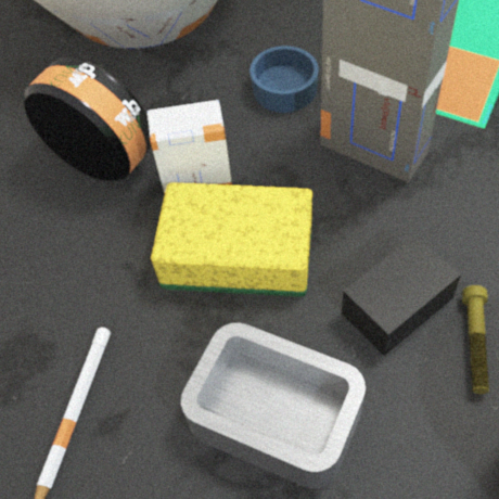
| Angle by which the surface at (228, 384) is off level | 0 deg |
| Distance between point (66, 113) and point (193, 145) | 3 inches |
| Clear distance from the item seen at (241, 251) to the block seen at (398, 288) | 1 inch |
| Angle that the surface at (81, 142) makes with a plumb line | 0 deg |
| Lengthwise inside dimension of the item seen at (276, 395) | 3 inches |
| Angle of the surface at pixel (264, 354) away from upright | 0 deg |
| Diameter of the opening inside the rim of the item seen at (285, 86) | 2 inches |
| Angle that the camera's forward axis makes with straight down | 33 deg |
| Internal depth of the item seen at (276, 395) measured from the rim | 1 inch |
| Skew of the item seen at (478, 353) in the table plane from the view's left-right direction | 83 deg |
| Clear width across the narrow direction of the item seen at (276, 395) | 2 inches |
